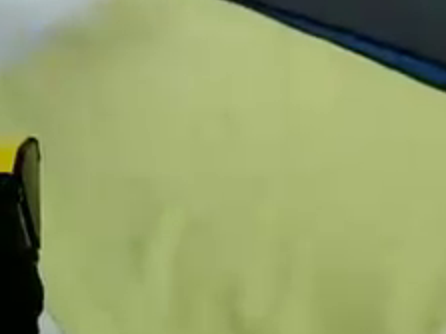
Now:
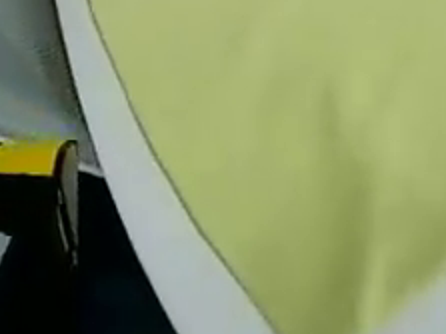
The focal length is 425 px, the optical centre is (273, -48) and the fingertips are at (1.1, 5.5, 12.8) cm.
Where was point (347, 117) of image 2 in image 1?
[250, 315]
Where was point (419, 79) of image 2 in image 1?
[311, 268]
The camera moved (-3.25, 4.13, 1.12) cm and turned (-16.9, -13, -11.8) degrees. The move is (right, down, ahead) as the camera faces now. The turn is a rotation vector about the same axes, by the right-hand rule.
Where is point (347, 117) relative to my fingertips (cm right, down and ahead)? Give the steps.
Same point in image 1: (250, 315)
Lens distortion: too large to triangulate
Depth ≈ 16.5 cm
Right of the camera ≈ 3.0 cm
Down from the camera ≈ 6.8 cm
From the fingertips = (right, down, depth) - fingertips = (3.0, 6.8, 16.5) - (1.1, 5.5, 12.8) = (1.9, 1.3, 3.7) cm
Is that point where the fingertips would close? no
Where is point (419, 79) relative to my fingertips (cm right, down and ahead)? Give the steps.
Same point in image 1: (311, 268)
Lens distortion: too large to triangulate
Depth ≈ 17.3 cm
Right of the camera ≈ 6.4 cm
Down from the camera ≈ 5.5 cm
From the fingertips = (right, down, depth) - fingertips = (6.4, 5.5, 17.3) - (1.1, 5.5, 12.8) = (5.3, 0.0, 4.5) cm
Is that point where the fingertips would close? no
